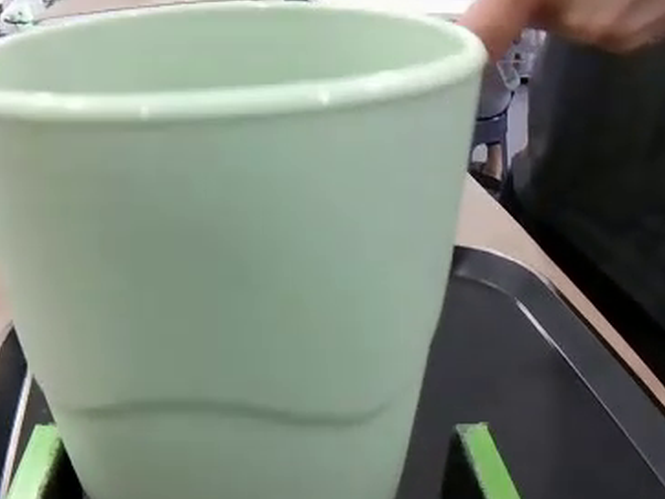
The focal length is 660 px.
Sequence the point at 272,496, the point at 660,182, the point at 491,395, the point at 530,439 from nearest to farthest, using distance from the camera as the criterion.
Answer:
the point at 272,496, the point at 530,439, the point at 491,395, the point at 660,182

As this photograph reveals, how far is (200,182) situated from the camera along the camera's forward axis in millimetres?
64

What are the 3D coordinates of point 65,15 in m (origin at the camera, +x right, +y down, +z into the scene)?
(-0.663, -0.589, 1.493)

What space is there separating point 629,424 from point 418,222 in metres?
0.206

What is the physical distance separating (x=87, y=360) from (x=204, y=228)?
28 millimetres

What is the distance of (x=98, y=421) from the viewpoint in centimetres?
8.8

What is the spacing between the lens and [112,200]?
6.5 centimetres

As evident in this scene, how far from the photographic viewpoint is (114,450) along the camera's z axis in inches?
3.58

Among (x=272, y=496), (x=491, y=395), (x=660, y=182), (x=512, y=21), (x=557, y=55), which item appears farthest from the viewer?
(x=557, y=55)

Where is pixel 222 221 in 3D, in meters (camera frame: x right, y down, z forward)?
(-0.011, -0.003, 0.067)

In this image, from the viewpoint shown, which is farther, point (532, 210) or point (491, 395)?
point (532, 210)

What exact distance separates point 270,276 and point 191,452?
0.032 metres

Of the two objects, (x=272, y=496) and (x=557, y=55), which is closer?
(x=272, y=496)

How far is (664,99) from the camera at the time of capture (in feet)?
1.093

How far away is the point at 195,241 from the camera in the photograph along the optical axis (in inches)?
2.68

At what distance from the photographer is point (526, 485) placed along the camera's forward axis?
0.721 ft

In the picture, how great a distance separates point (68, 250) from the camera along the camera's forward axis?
7.0 cm

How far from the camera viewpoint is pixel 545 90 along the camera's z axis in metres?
0.452

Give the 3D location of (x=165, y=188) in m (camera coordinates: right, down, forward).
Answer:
(-0.017, -0.006, 0.064)

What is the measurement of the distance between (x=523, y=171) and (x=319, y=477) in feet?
1.415

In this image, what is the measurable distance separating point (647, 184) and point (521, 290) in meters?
0.106

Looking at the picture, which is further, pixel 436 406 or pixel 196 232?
pixel 436 406
